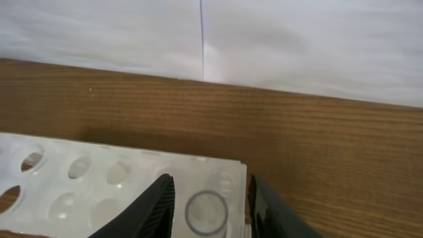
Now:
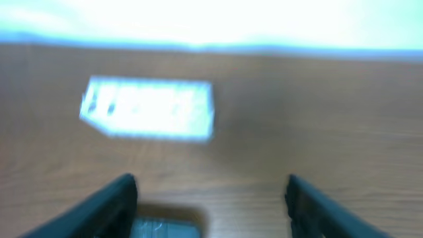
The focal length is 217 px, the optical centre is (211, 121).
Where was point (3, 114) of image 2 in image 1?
out of view
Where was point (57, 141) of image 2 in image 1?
out of view
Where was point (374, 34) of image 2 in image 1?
out of view
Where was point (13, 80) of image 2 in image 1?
out of view
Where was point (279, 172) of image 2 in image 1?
out of view
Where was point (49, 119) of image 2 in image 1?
out of view
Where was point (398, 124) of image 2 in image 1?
out of view
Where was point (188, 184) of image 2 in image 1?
out of view
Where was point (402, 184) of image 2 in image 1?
out of view
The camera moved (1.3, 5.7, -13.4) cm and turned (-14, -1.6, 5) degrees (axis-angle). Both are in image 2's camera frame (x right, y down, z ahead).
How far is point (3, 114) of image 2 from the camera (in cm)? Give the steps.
In image 1: out of view, so can't triangulate
Depth ~ 37.6 cm
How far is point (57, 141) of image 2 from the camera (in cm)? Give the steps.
In image 1: out of view, so can't triangulate
Depth ~ 35.2 cm
